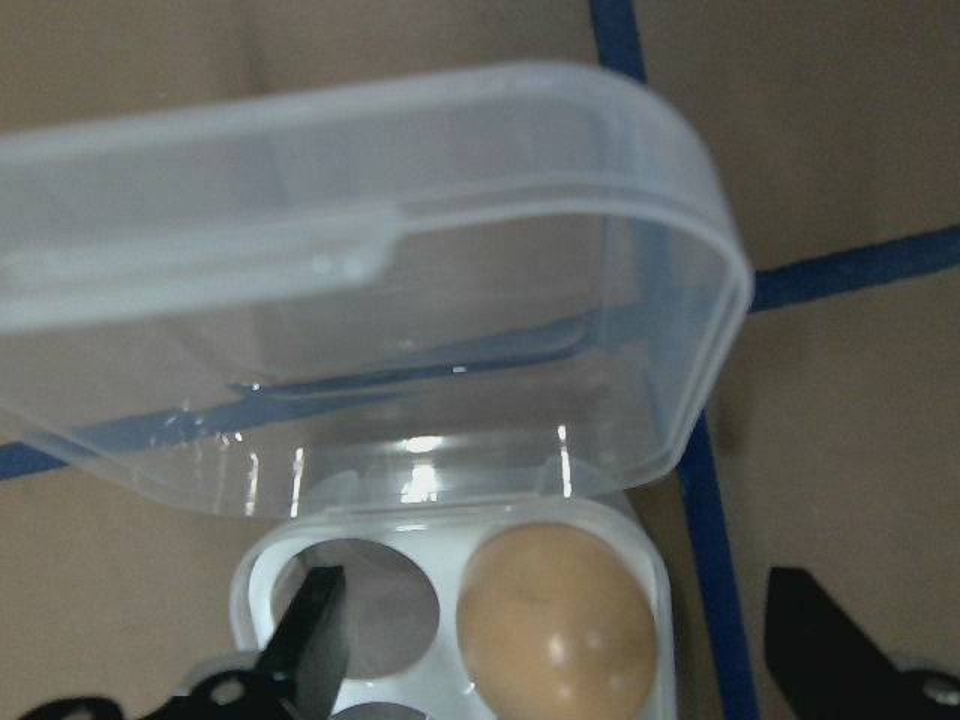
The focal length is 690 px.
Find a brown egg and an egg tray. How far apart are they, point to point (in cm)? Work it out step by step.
Brown egg: at (555, 618), depth: about 13.9 cm
Egg tray: at (438, 539), depth: about 16.5 cm
Offset in the image plane: about 2.7 cm
Depth offset = 16.5 - 13.9 = 2.6 cm
Total distance = sqrt(offset in the image plane^2 + depth offset^2) = sqrt(2.7^2 + 2.6^2) = 3.7 cm
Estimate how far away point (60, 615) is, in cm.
20.8
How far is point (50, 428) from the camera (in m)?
0.19
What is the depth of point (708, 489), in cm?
18.5
